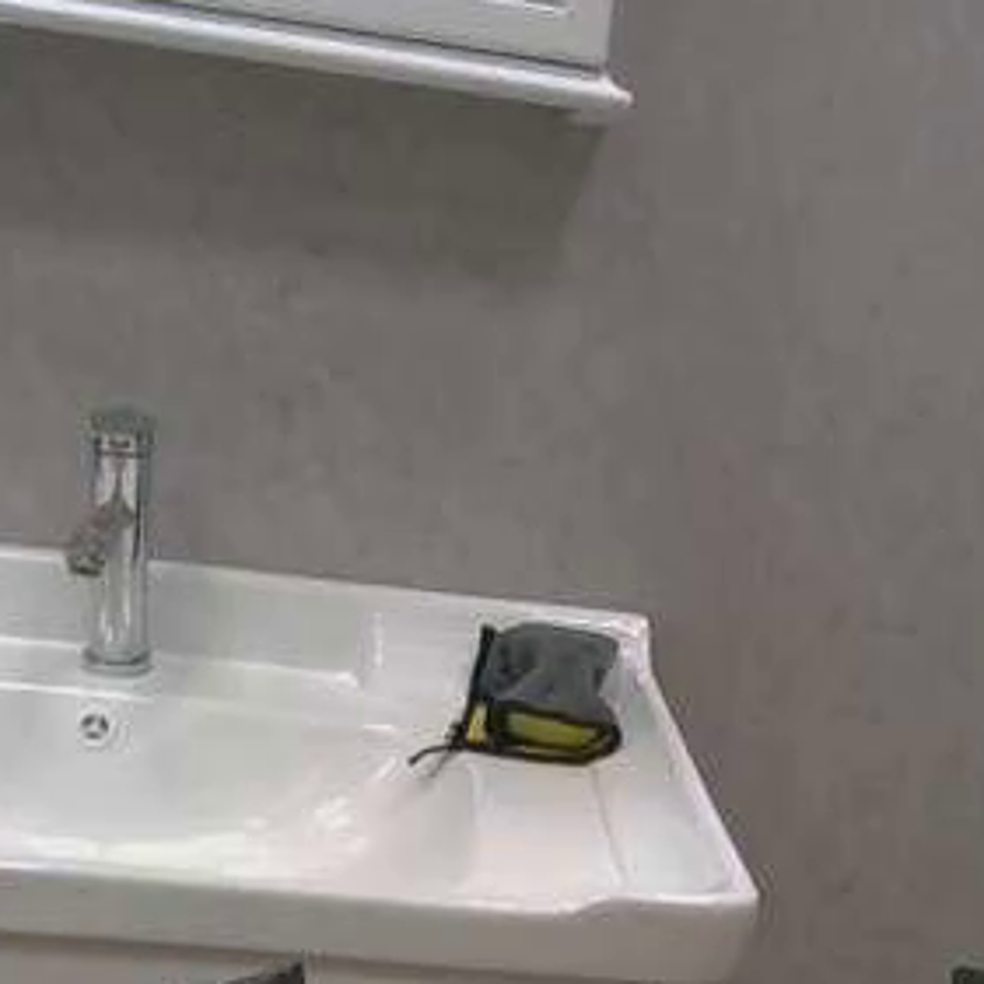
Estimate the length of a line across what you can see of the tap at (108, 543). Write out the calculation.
True span ~ 19.8 cm
Edges: (107, 674), (111, 408)
Span in the image = sqrt((111 - 107)**2 + (674 - 408)**2) = 266 px
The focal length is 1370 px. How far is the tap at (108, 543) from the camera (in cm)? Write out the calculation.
Depth = focal length * true span / span in the image = 1370 * 19.8 / 266 = 102.0 cm
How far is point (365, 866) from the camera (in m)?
0.906
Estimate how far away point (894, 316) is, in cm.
106.5
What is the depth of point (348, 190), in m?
0.998
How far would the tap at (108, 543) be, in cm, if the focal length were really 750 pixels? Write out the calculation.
Depth = focal length * true span / span in the image = 750 * 19.8 / 266 = 55.8 cm
